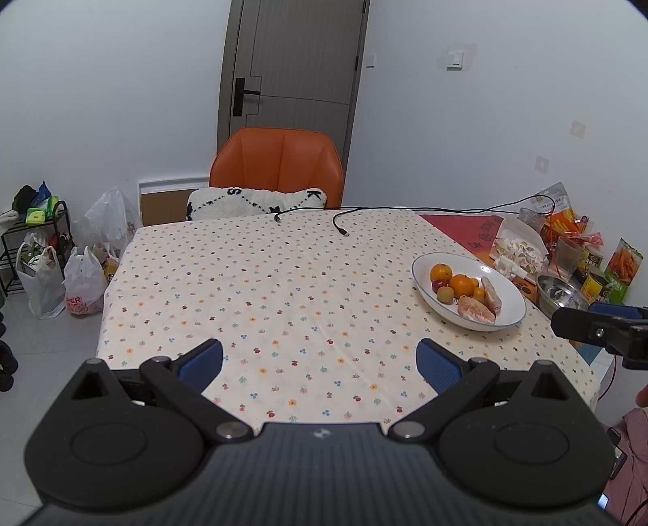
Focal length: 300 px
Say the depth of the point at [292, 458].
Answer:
50 mm
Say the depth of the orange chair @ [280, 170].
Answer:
1090 mm
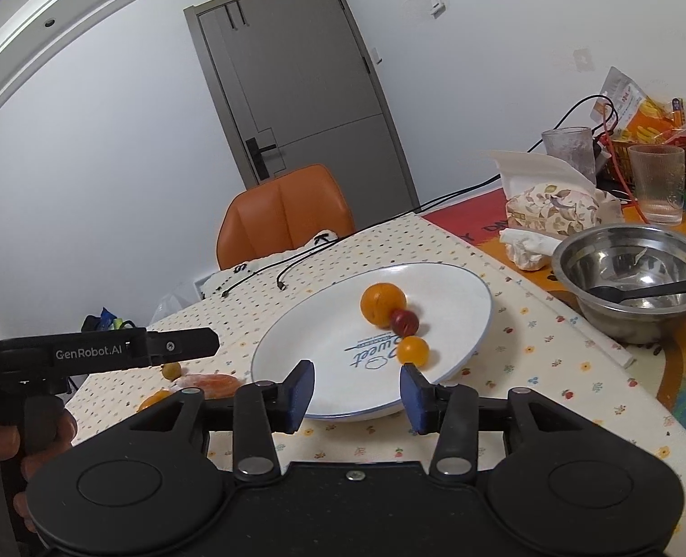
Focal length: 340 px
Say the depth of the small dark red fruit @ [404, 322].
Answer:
284 mm
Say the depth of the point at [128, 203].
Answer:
1636 mm
